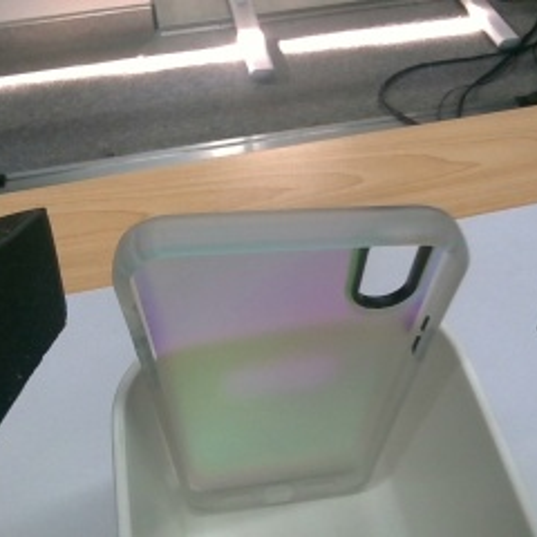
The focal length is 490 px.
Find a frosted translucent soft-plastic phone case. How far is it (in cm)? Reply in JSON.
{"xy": [283, 350], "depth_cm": 13.2}
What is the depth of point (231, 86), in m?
1.378
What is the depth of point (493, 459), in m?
0.128
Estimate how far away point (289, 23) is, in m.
1.548
